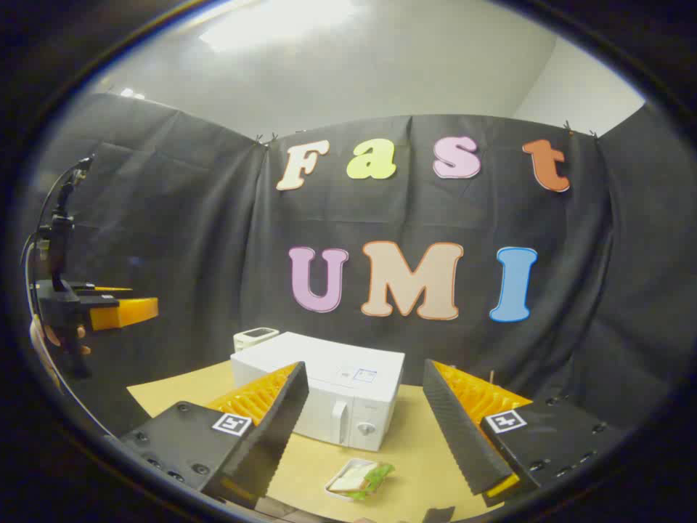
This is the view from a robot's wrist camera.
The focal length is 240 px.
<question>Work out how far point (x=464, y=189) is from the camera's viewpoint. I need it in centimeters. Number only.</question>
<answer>75.4</answer>
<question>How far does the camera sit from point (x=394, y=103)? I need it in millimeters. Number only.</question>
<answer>912</answer>
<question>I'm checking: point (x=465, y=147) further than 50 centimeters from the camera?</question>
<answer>yes</answer>
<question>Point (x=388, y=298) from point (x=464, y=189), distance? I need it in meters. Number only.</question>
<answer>0.554</answer>
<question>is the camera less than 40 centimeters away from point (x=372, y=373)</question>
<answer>no</answer>
